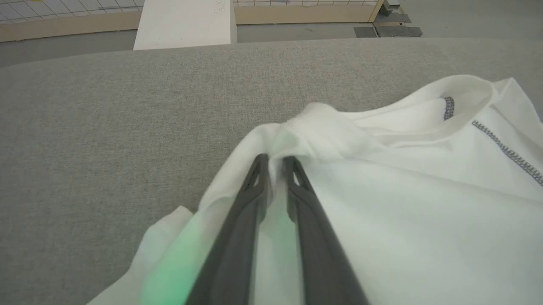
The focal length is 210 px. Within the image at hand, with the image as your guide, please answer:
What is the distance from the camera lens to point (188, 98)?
0.512 ft

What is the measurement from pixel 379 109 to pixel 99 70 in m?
0.23

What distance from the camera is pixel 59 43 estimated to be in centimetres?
63.3

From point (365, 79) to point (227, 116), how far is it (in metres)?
0.12

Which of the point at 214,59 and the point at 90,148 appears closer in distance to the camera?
the point at 90,148

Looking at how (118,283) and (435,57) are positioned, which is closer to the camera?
(118,283)

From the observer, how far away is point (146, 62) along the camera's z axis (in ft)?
0.57

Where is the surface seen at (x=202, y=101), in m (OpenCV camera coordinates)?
(-0.051, -0.032, 0.155)

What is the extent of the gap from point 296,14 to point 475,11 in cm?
74.5

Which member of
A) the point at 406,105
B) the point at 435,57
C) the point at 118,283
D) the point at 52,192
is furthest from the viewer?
the point at 435,57

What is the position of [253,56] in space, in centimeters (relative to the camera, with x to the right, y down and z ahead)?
(-1.6, -7.6, 17.9)

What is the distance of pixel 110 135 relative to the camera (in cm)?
14.2

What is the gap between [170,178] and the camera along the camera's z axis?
0.423ft

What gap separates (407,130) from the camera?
0.15 metres

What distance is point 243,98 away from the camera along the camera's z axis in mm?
158

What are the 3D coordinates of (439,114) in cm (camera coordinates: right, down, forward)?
(13.1, -2.3, 15.8)

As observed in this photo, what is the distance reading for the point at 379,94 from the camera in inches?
6.47

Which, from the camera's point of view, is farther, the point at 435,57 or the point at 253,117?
the point at 435,57

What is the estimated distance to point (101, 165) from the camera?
133 mm

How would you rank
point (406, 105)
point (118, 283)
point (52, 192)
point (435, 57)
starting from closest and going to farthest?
1. point (118, 283)
2. point (52, 192)
3. point (406, 105)
4. point (435, 57)

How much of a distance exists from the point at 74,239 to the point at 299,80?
183 millimetres

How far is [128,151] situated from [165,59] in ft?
0.28

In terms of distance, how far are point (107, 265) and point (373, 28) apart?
0.86 meters
